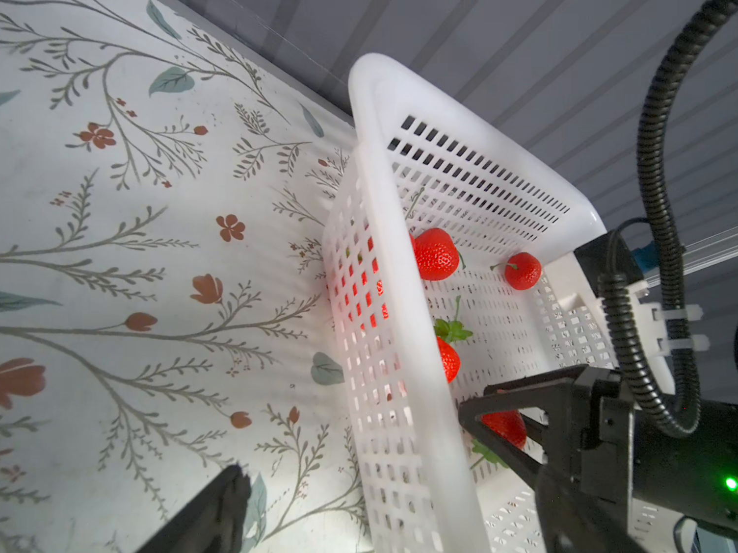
the white basket located at (x=502, y=203) relative to the jaws, all three axes please
Measure in cm. No need to be exact. Digits only. Positive means right and up and forward. [+10, +3, +22]
With respect to the gripper, is the strawberry located at (x=522, y=268) located on the left or on the right? right
How far does the hand need to go straight ahead to be even with the strawberry located at (x=522, y=268)? Measure in cm. No need to be exact. Digits only. 27
